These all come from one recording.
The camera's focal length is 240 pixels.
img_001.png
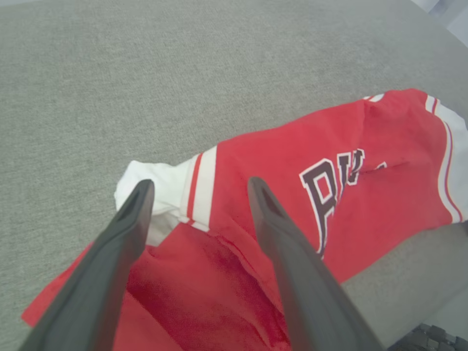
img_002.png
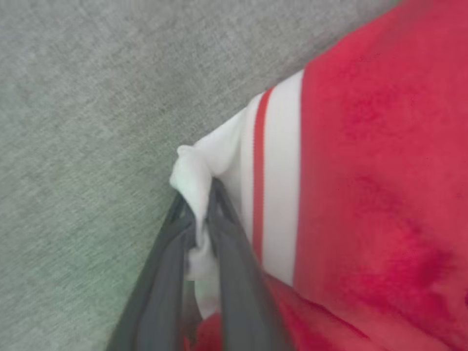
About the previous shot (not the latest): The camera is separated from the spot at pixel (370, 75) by 0.31 meters.
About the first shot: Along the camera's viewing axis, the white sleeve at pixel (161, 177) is 0.16 meters out.
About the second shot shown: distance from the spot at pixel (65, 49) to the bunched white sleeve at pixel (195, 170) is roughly 0.06 meters
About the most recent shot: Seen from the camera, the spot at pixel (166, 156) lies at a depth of 0.09 meters.
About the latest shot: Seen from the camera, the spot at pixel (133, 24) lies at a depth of 0.08 meters.
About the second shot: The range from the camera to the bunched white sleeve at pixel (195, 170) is 0.08 meters.
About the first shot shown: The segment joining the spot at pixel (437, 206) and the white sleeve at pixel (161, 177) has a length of 0.26 meters.
